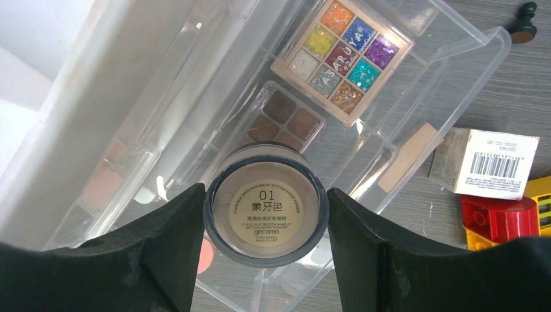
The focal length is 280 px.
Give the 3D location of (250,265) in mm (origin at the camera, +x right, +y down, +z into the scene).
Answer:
(-11, 54, 143)

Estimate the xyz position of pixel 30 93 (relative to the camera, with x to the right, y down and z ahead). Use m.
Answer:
(-0.200, -0.055, 0.230)

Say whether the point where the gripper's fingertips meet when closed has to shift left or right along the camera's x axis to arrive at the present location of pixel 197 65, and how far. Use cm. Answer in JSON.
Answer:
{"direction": "left", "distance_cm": 3.5}

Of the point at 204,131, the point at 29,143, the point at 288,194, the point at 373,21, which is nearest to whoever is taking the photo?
the point at 29,143

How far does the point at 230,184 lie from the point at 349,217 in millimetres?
57

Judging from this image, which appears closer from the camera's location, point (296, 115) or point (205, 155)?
point (296, 115)

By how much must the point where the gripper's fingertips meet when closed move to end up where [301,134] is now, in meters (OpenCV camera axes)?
(0.025, -0.036, 0.057)

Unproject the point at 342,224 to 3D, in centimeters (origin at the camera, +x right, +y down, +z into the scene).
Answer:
(2.9, 2.7, 11.4)

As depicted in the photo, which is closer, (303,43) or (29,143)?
(29,143)

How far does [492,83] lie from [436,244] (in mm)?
274

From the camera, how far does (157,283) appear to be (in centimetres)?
8.2

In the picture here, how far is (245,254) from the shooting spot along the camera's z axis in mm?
142

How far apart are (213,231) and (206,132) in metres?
0.101

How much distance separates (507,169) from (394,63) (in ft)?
0.472

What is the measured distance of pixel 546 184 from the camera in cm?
26.0

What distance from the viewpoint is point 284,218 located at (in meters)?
0.139

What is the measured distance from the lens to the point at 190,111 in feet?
0.509

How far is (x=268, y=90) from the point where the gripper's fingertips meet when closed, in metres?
0.086

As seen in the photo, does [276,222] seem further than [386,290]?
Yes

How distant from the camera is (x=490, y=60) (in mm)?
149

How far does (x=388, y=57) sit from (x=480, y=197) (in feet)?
0.560

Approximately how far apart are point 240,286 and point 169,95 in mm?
230

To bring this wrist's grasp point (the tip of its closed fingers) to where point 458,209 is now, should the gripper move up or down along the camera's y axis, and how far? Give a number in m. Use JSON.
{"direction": "down", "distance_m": 0.035}

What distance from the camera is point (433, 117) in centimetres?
27.8

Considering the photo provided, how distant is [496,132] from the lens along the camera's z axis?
232mm

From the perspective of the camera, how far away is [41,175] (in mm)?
77

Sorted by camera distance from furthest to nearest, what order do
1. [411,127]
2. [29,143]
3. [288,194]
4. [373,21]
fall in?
1. [411,127]
2. [373,21]
3. [288,194]
4. [29,143]
